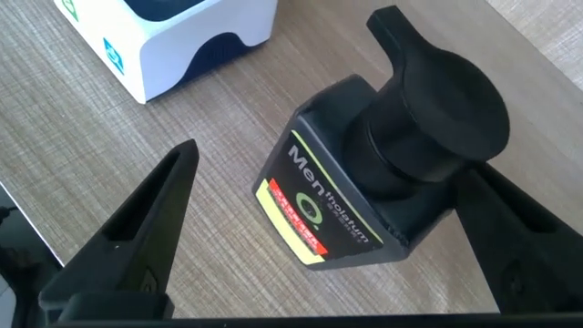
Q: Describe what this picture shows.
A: A black Mentholatum pump bottle stands on a wood-grain table between the dark fingers of a gripper, with part of a white box at the top left.
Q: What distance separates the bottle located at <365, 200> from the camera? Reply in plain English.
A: Roughly 10.1 centimetres from the viewpoint.
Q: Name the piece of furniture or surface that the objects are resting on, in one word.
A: Table
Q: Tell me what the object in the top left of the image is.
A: It is a mostly white box with dark blue markings and an opening in its top, partly out of view.
